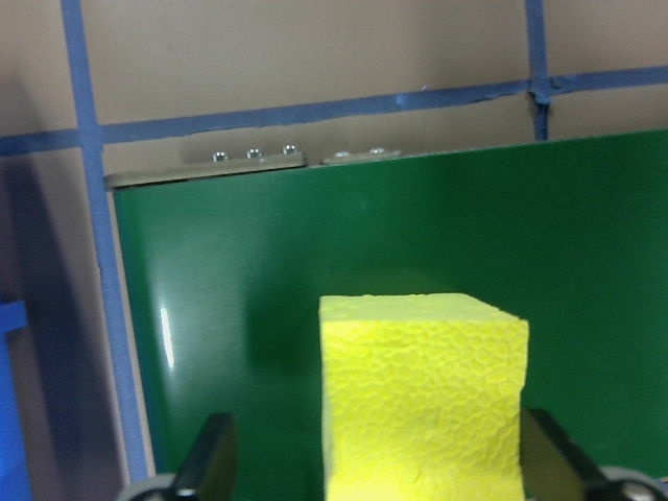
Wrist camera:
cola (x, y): No cola visible.
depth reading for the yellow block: 5.6 inches.
